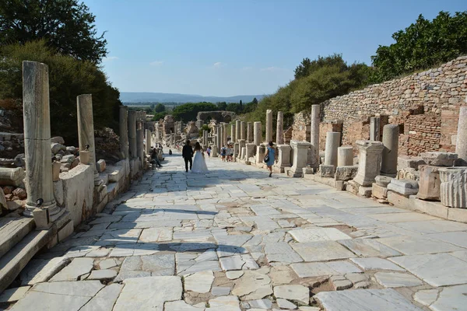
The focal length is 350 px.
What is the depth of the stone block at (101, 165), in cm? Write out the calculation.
Endpoints: (101, 159), (101, 172)
True size ≈ 35.8 cm
Apparent size = 172 - 159 = 13 px
Depth = focal length × true size / apparent size = 350 × 35.8 / 13 = 963.8 cm
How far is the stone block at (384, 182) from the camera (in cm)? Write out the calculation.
Endpoints: (374, 178), (390, 181)
True size ≈ 34.9 cm
Apparent size = √((390 - 374)² + (181 - 178)²) = 16 px
Depth = focal length × true size / apparent size = 350 × 34.9 / 16 = 763.4 cm
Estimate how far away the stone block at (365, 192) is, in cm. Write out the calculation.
Endpoints: (358, 191), (371, 191)
True size ≈ 31.7 cm
Apparent size = 371 - 358 = 13 px
Depth = focal length × true size / apparent size = 350 × 31.7 / 13 = 853.5 cm
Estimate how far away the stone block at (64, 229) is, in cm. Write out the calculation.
Endpoints: (57, 239), (73, 223)
True size ≈ 33.1 cm
Apparent size = √((73 - 57)² + (239 - 223)²) = 23 px
Depth = focal length × true size / apparent size = 350 × 33.1 / 23 = 503.7 cm
